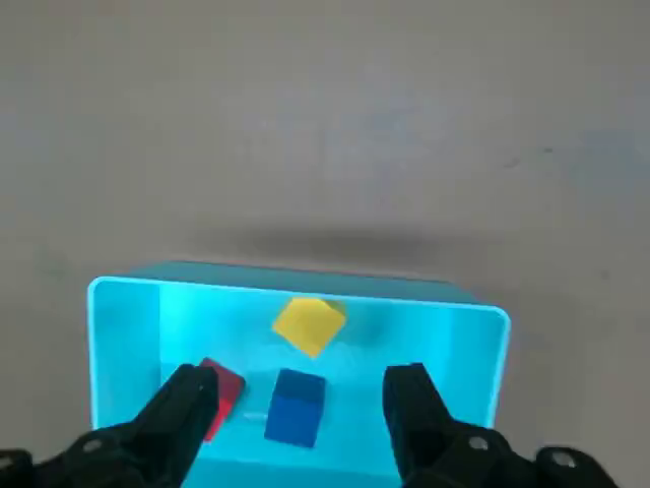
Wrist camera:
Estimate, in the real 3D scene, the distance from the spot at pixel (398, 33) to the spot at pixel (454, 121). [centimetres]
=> Roughly 9.3 cm.
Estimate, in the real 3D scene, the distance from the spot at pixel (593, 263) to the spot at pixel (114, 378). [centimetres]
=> Roughly 45.6 cm.
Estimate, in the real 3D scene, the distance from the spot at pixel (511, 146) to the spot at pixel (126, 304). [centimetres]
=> Roughly 37.7 cm.
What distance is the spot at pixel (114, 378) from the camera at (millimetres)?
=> 336 mm or so.
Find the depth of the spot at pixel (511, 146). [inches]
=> Estimated at 14.3 in.
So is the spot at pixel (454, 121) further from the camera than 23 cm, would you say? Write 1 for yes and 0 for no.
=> 1
